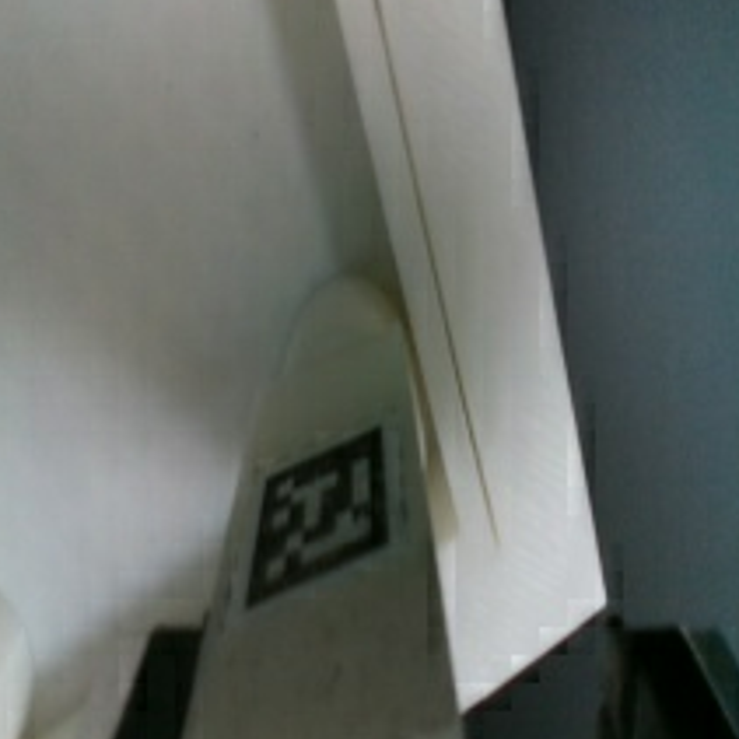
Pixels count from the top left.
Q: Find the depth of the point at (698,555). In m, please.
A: Estimated at 0.160 m.
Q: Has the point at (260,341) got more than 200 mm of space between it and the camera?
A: no
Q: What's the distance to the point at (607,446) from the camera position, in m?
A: The depth is 0.151 m.
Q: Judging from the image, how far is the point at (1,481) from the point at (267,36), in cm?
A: Estimated: 9.2 cm.
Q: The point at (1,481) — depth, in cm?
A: It's 14.0 cm away.
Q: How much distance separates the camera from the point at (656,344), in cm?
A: The camera is 14.5 cm from the point at (656,344).
